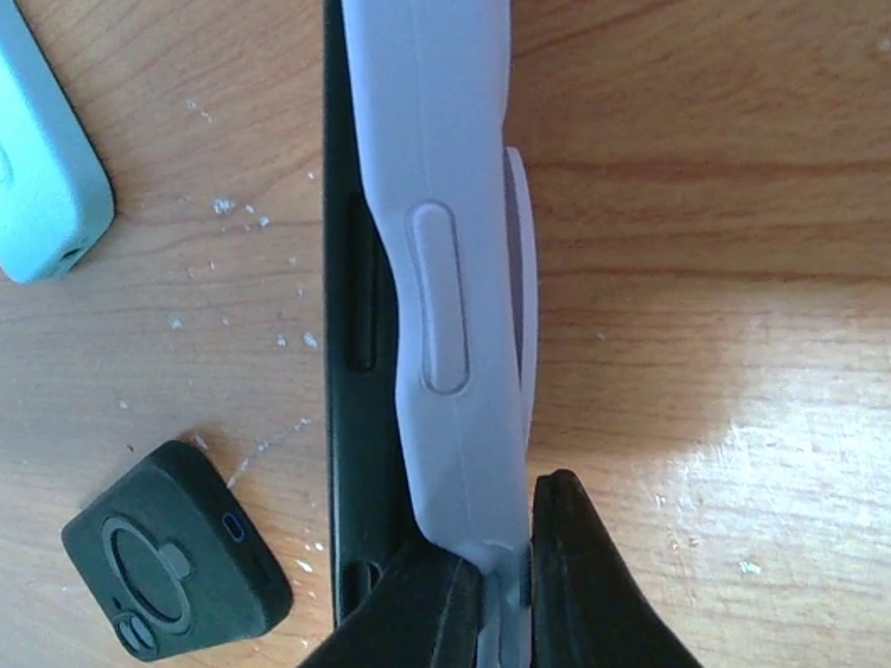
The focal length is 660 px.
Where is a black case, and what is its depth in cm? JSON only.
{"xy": [184, 577], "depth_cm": 24.6}
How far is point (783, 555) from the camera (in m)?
0.123
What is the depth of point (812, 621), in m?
0.125
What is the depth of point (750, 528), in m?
0.125
